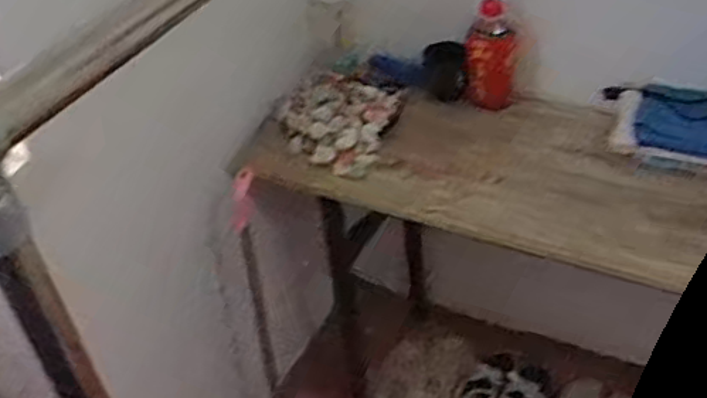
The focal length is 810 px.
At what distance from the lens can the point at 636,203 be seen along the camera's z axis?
124.4cm

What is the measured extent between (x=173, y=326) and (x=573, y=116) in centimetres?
88.7

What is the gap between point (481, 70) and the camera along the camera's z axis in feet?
4.66

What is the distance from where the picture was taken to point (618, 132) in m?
1.32

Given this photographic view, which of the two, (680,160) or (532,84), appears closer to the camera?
(680,160)

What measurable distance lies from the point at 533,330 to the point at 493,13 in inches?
29.44

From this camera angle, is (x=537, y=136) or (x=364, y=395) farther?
(x=364, y=395)

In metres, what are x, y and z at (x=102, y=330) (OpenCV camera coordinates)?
(-0.499, 0.262, 1.622)

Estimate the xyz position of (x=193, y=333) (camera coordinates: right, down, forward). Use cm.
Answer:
(-33.1, 27.8, 168.2)

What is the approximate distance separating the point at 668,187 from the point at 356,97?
21.63 inches

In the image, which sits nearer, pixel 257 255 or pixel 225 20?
pixel 225 20

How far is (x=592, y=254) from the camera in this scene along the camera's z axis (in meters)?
1.22

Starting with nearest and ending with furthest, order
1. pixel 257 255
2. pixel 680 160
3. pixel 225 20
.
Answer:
1. pixel 680 160
2. pixel 225 20
3. pixel 257 255

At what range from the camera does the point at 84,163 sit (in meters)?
1.51

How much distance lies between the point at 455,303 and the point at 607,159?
1.925 feet

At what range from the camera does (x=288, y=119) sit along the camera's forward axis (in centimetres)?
141.4

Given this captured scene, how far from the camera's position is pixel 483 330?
1.78 metres

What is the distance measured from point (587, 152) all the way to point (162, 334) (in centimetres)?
91.3

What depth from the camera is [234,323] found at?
1.68 metres

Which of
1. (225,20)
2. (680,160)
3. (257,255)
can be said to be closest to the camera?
(680,160)

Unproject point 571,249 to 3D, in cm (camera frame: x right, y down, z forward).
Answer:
(33.1, 7.7, 121.9)

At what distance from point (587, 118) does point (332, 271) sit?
0.63 meters

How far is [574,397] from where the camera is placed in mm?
1704
